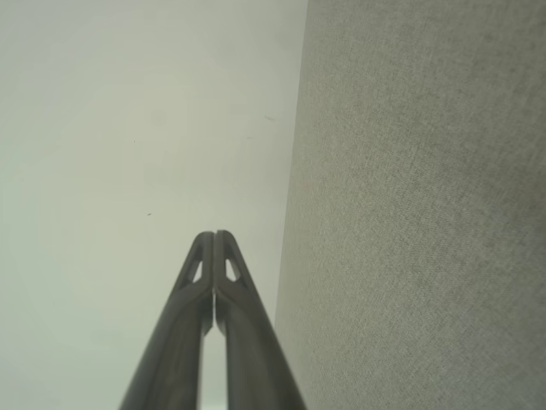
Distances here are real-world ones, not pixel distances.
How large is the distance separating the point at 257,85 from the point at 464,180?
0.427m

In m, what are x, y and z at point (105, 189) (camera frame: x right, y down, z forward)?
(-0.288, -0.029, 0.518)

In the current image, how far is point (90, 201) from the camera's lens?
0.518 m

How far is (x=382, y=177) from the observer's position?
0.748ft

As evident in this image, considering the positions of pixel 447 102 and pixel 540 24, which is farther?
pixel 447 102

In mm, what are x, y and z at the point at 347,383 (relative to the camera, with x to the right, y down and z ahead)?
(67, 158, 279)

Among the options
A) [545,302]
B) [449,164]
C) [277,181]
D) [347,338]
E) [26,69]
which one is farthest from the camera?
[277,181]

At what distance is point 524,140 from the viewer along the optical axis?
136 millimetres

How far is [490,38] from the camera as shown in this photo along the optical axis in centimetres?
15.0

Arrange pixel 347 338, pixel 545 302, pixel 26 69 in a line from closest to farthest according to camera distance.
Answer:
pixel 545 302, pixel 347 338, pixel 26 69

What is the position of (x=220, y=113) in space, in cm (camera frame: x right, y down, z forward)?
(-8.6, -15.0, 52.9)

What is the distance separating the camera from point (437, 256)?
0.587 feet

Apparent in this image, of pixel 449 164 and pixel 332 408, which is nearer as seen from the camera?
pixel 449 164

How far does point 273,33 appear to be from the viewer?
0.511 meters

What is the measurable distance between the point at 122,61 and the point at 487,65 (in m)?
0.468

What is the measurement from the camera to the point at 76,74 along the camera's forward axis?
44.9cm

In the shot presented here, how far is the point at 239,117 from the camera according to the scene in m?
0.540

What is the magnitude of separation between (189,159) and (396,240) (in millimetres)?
405

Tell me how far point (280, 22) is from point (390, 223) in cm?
41.1

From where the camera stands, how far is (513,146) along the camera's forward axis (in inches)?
5.50

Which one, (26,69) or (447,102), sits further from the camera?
(26,69)

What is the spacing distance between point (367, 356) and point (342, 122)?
19.3cm

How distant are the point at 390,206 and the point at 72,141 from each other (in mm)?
483
